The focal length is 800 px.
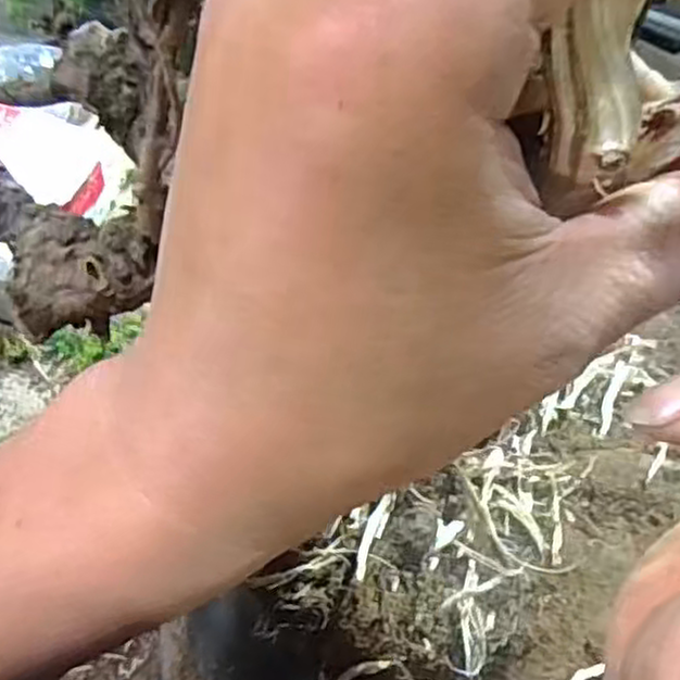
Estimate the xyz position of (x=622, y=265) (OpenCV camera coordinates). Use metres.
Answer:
(0.047, -0.011, 0.146)

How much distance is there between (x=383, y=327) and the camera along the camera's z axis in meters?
0.12

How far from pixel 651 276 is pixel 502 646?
0.14m

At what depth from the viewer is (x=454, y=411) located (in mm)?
136

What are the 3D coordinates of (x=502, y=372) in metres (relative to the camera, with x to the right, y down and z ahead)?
(0.026, 0.006, 0.137)

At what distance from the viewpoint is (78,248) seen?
191 mm

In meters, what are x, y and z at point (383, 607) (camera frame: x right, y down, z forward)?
(0.014, 0.087, 0.247)

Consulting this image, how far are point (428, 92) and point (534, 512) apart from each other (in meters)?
0.20

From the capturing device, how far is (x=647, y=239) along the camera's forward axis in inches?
5.83

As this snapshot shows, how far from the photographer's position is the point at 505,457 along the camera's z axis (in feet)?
0.92

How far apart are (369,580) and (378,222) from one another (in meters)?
0.16

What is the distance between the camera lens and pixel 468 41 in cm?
11.1

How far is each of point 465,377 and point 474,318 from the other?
10mm

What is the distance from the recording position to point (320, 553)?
25.7cm

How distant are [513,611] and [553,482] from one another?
5.5 cm

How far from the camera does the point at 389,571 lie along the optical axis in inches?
9.97

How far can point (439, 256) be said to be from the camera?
0.12 m
